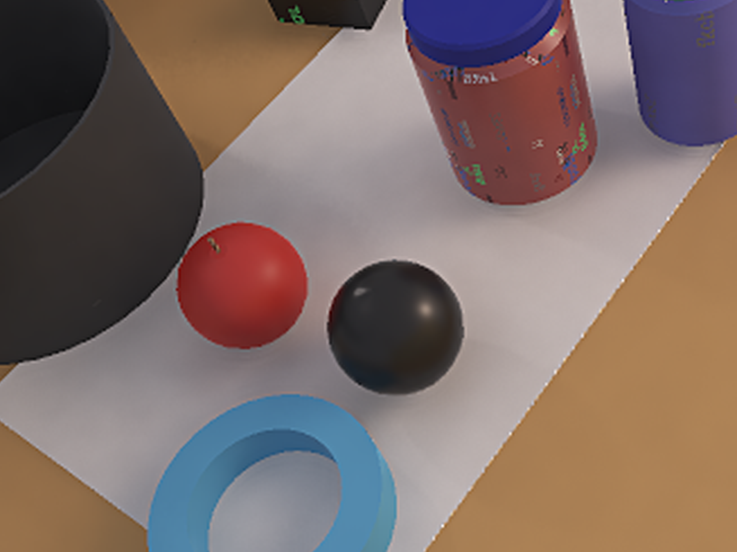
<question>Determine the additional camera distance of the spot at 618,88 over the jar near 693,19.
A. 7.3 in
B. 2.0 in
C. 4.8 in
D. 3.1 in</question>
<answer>C. 4.8 in</answer>
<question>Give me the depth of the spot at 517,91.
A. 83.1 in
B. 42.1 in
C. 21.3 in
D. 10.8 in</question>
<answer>C. 21.3 in</answer>
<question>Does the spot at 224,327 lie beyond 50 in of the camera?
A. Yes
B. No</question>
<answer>B. No</answer>
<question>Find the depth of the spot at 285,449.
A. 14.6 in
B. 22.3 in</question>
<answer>B. 22.3 in</answer>
